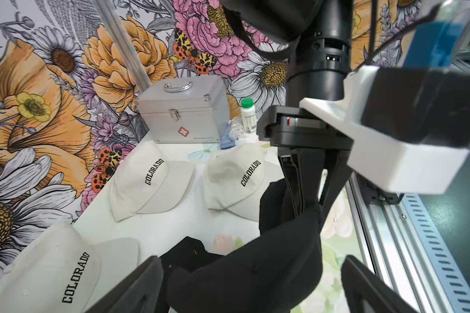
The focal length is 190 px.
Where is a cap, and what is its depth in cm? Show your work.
Position in the image: (150, 181)
Edges: (116, 171), (176, 204)
Size in the image = √((176 - 116)² + (204 - 171)²) = 68 px
Real size ≈ 18.7 cm
Depth = focal length × real size / size in the image = 190 × 18.7 / 68 = 52.2 cm
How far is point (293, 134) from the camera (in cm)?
14.4
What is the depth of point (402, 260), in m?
0.350
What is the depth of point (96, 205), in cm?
52.7
